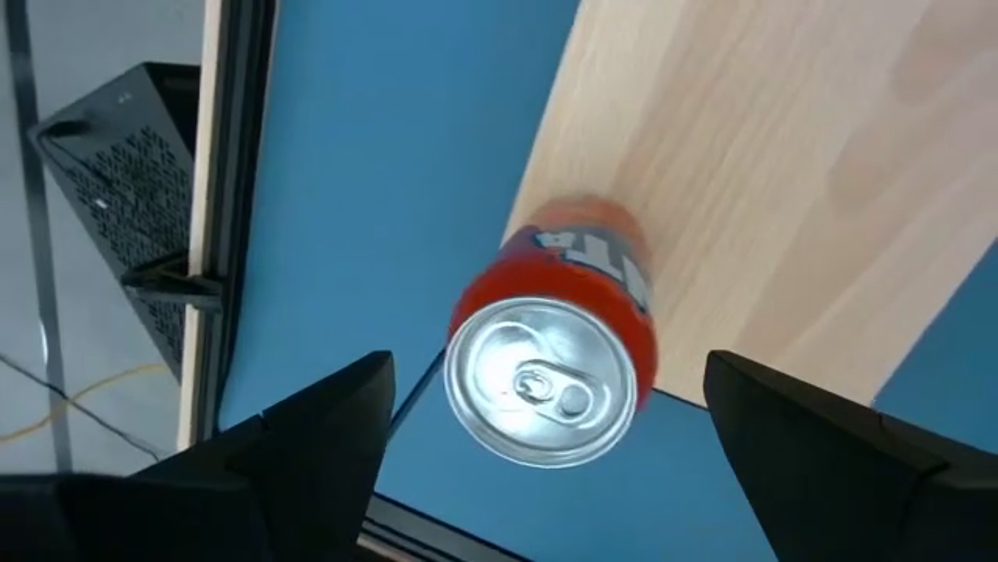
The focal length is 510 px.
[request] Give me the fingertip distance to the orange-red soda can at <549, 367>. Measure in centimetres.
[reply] It's 3.6 centimetres.
